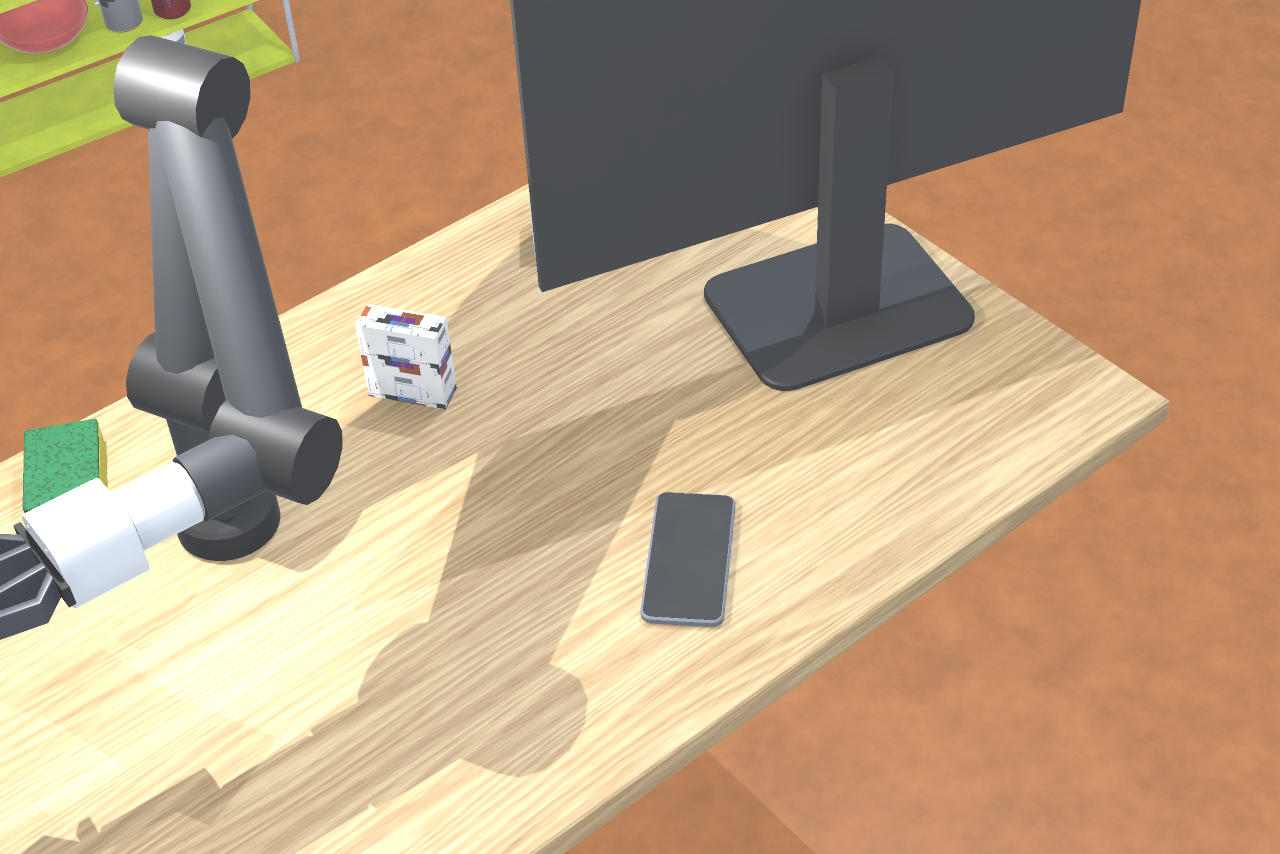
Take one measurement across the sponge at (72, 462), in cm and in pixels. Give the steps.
Physical span: about 7.1 cm
Edges: (23, 471), (106, 457)
Span in pixels = sqrt((106 - 23)^2 + (471 - 457)^2) = 84 px
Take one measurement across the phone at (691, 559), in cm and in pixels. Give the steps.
Physical span: about 6.9 cm
Edges: (648, 555), (729, 563)
Span in pixels = sqrt((729 - 648)^2 + (563 - 555)^2) = 81 px
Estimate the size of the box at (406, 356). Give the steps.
Physical span: about 8.3 cm
Edges: (360, 349), (452, 364)
Span in pixels = sqrt((452 - 360)^2 + (364 - 349)^2) = 93 px
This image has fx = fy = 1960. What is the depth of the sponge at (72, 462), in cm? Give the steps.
Distance from the camera = focal length * physical span / span in pixels = 1960 * 7.1 / 84 = 165.7 cm
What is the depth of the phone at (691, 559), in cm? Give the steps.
Distance from the camera = focal length * physical span / span in pixels = 1960 * 6.9 / 81 = 167.0 cm
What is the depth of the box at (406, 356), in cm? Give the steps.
Distance from the camera = focal length * physical span / span in pixels = 1960 * 8.3 / 93 = 174.9 cm
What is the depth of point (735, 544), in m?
1.663
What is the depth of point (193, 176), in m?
1.431
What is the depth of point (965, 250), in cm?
318.0
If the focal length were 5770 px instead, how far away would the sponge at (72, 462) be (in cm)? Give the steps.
Distance from the camera = focal length * physical span / span in pixels = 5770 * 7.1 / 84 = 487.7 cm
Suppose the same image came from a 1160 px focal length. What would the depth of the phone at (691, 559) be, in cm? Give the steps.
Distance from the camera = focal length * physical span / span in pixels = 1160 * 6.9 / 81 = 98.8 cm
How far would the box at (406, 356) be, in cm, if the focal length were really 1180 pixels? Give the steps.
Distance from the camera = focal length * physical span / span in pixels = 1180 * 8.3 / 93 = 105.3 cm
